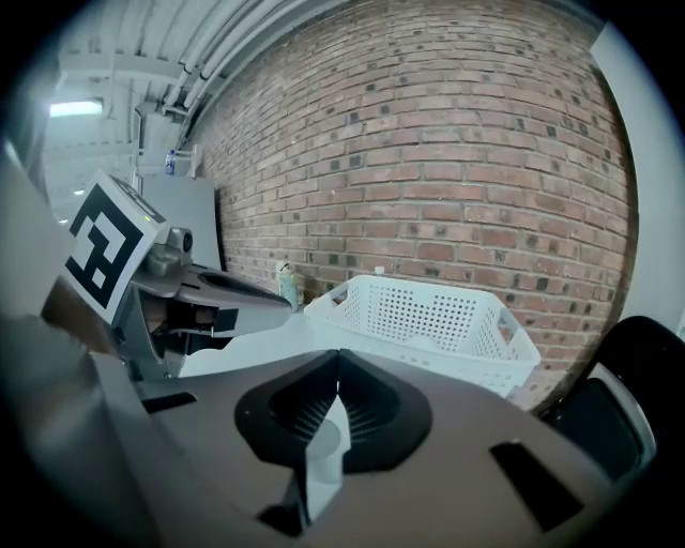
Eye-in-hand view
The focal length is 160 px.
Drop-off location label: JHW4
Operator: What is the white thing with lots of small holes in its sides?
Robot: A plastic basket
Operator: So how far away from us is point (455, 359) in this picture? Measure in centimetres.
Robot: 15.2
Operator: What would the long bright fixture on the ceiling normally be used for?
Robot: It is normally used to light up the room.
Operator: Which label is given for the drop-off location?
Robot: The drop-off location label is JHW4.
Operator: hey which is further back, point (233, 138) or point (379, 180)
Robot: point (233, 138)
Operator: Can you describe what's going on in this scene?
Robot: A robot gripper is seen up close through a wide-angle lens, with a white basket on a white surface beyond it. Behind that is a brick wall, and another device with a black-and-white square marker is on the left. A ceiling with pipes and a bright light shows at the upper left.
Operator: Between point (379, 180) and the basket seen at (428, 317), what's the distance? Measure in centimetres.
Robot: 43.2
